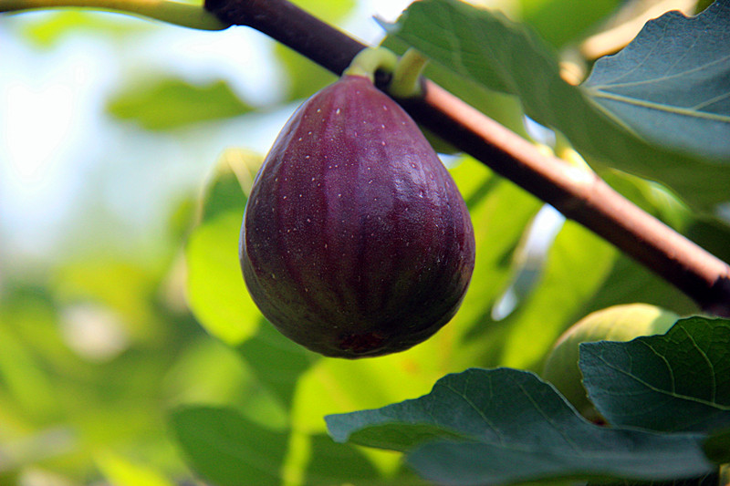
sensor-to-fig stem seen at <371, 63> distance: 237mm.
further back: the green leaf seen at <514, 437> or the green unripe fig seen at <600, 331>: The green unripe fig.
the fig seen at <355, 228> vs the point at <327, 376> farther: The point at <327, 376>.
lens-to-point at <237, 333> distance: 314mm.
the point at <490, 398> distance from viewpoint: 212mm.
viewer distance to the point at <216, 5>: 231mm.
